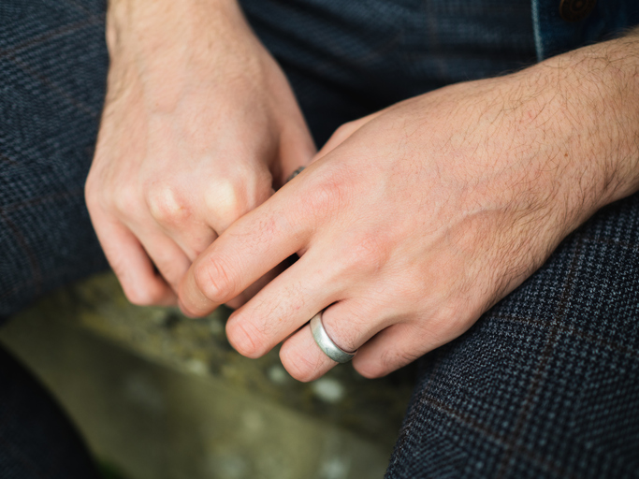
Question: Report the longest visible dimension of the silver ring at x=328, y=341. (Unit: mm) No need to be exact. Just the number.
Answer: 21

